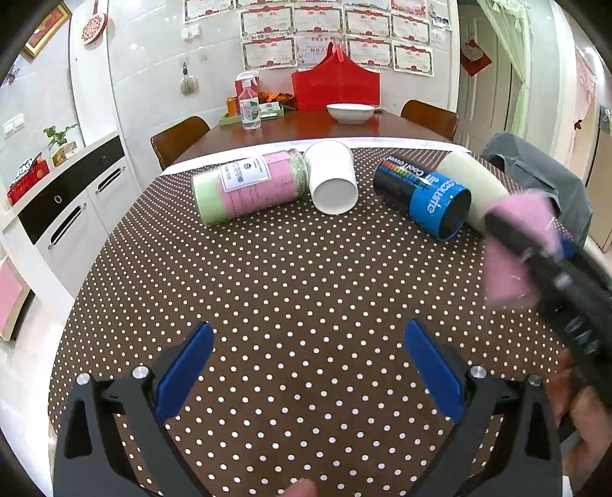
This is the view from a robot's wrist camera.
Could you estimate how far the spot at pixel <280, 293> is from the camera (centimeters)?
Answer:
20 cm
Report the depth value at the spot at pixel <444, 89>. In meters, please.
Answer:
1.04 m
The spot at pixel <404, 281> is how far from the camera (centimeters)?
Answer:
20 cm
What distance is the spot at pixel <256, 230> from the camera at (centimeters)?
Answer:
26 cm
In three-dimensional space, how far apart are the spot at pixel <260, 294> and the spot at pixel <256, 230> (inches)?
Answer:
4 in
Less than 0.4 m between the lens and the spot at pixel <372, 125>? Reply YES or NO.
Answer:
NO
